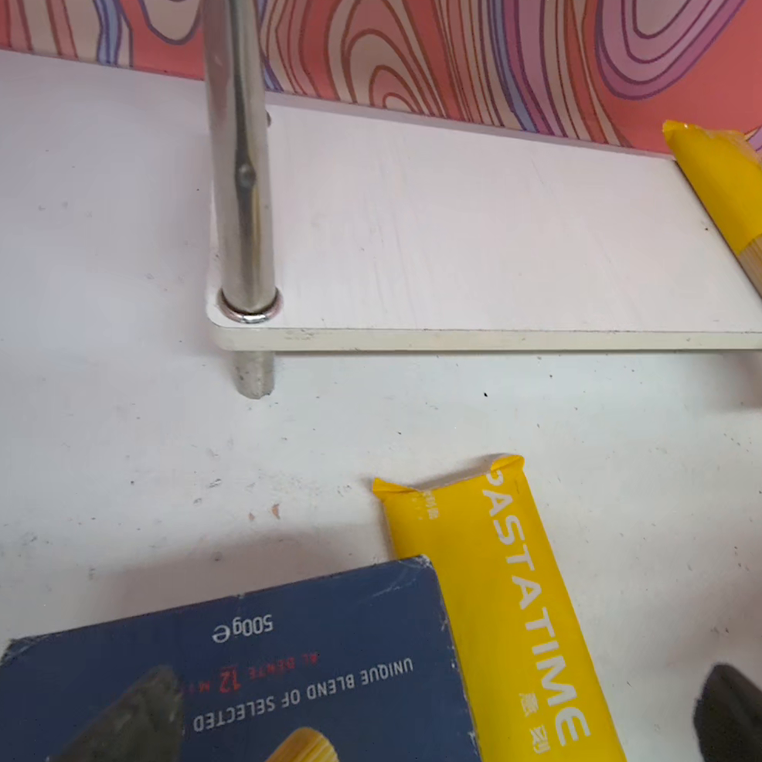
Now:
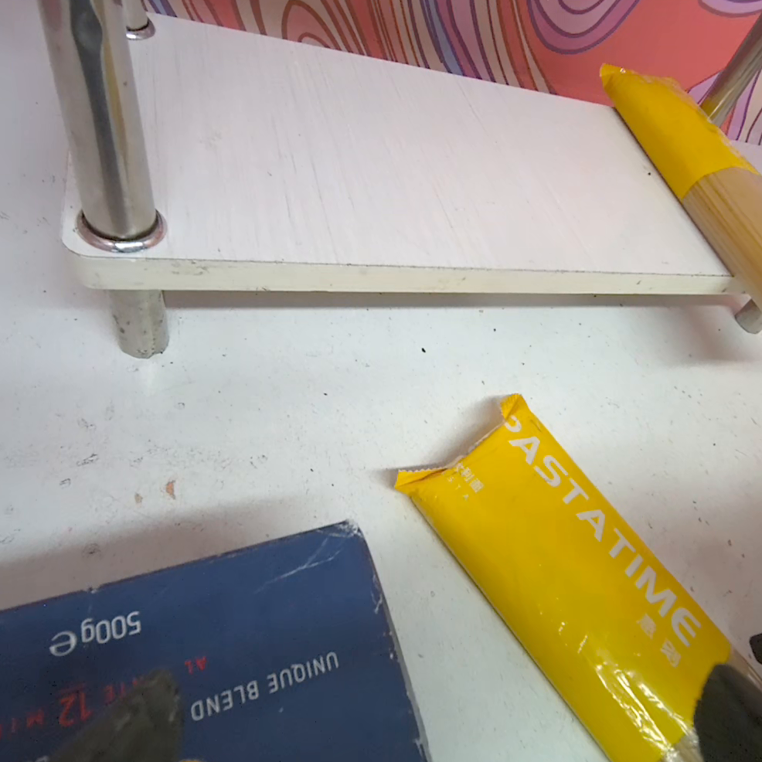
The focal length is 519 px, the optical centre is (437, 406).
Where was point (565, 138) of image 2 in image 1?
[625, 197]
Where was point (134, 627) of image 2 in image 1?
[268, 625]
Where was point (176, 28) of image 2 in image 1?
[288, 116]
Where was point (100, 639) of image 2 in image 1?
[245, 633]
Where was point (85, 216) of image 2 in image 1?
[224, 294]
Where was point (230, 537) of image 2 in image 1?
[322, 554]
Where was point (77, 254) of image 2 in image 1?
[217, 325]
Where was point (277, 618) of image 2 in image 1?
[368, 628]
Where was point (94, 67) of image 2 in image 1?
[247, 199]
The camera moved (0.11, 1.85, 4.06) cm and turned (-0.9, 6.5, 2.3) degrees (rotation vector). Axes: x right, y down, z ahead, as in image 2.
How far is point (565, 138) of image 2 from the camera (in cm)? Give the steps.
In image 1: (625, 197)
Lens distortion: small, but non-square pixels can throw off triangulation
Depth ≈ 38.5 cm
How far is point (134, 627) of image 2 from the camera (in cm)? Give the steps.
In image 1: (268, 625)
Lens distortion: small, but non-square pixels can throw off triangulation
Depth ≈ 12.8 cm
